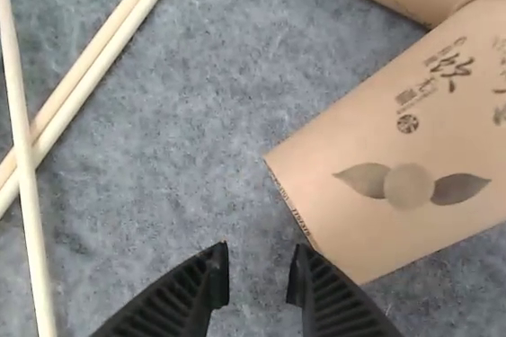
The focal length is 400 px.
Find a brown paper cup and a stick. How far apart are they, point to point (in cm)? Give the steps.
Brown paper cup: at (422, 159), depth ≈ 10.9 cm
Stick: at (11, 53), depth ≈ 16.2 cm
Gap in the image plane ≈ 15.0 cm
Depth gap = 16.2 - 10.9 = 5.3 cm
Straight-line distance = √(gap in the image plane² + depth gap²) = √(15.0² + 5.3²) = 15.9 cm
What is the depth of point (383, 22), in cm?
17.9
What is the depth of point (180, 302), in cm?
10.3
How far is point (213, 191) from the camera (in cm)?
16.5
